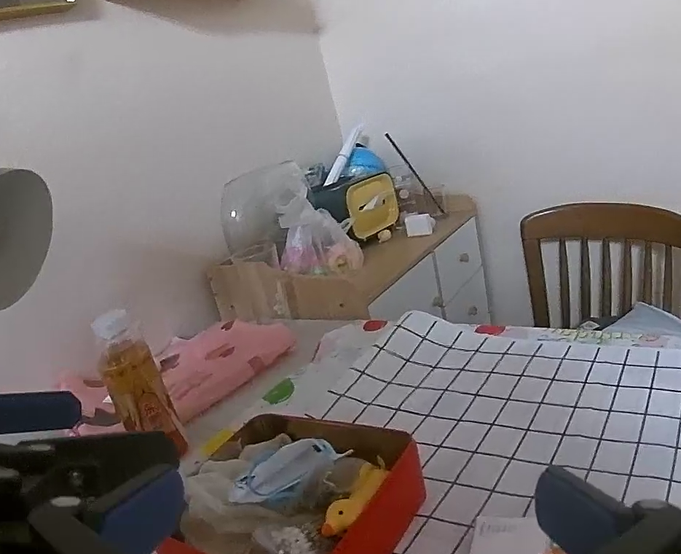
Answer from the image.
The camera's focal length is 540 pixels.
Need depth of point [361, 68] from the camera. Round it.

138 cm or so.

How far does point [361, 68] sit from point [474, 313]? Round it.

It comes to 71 cm.

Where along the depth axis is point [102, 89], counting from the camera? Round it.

87 cm or so.

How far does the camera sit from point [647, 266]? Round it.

That's 108 cm.

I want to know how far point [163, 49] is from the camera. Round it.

Somewhere near 98 cm.

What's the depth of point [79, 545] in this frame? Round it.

Around 7 cm.

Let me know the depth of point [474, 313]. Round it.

Approximately 130 cm.

